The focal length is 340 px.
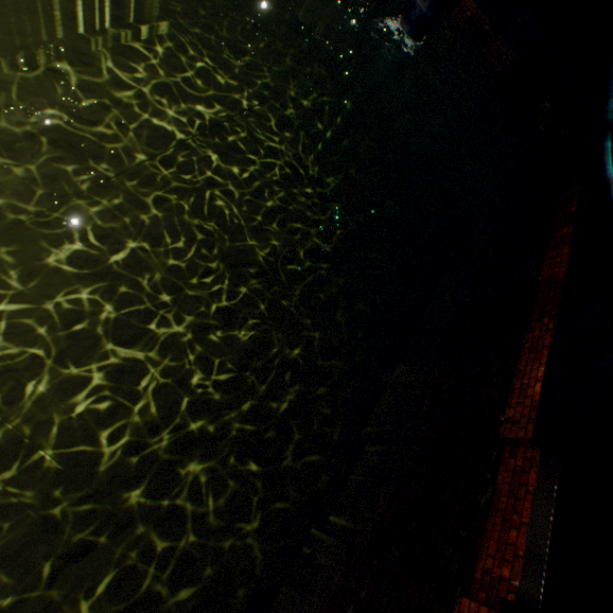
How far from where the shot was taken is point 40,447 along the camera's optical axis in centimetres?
533

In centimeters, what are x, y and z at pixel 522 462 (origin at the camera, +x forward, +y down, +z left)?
(420, 192, -265)

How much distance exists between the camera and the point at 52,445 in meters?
5.40

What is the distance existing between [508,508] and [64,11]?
1068 centimetres

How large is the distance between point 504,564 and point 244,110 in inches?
426

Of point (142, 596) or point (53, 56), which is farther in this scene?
point (53, 56)

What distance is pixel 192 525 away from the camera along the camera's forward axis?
19.0 ft

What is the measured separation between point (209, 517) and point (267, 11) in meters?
13.8

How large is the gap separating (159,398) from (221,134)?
22.4 feet

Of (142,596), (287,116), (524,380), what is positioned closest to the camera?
(524,380)

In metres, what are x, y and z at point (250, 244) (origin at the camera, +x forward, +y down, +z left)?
(8.38, -1.55, 1.39)

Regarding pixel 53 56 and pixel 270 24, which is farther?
pixel 270 24

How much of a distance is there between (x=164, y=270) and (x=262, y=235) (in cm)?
262

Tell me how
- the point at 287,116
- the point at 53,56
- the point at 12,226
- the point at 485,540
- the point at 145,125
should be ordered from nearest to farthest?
the point at 485,540, the point at 12,226, the point at 53,56, the point at 145,125, the point at 287,116

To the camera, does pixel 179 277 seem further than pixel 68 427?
Yes

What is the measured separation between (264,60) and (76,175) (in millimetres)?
7067

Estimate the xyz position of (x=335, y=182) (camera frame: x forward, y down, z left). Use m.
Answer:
(10.55, -3.88, -0.89)

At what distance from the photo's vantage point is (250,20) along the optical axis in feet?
34.3

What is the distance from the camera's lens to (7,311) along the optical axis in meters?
5.78

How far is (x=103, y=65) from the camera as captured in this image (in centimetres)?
726

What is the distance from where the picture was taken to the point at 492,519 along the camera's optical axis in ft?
13.0

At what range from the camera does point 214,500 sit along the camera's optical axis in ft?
19.8

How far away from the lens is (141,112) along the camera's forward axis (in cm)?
777
